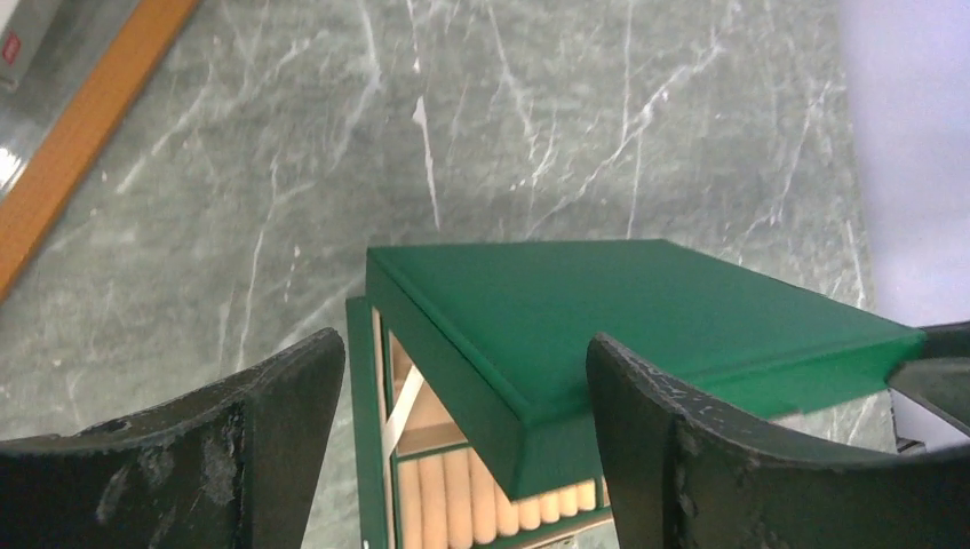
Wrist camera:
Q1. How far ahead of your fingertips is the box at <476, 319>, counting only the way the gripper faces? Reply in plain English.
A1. Along the gripper's pointing direction, the box at <476, 319> lies ahead of the fingertips by 2.4 centimeters.

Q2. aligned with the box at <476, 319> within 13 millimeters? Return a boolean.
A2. false

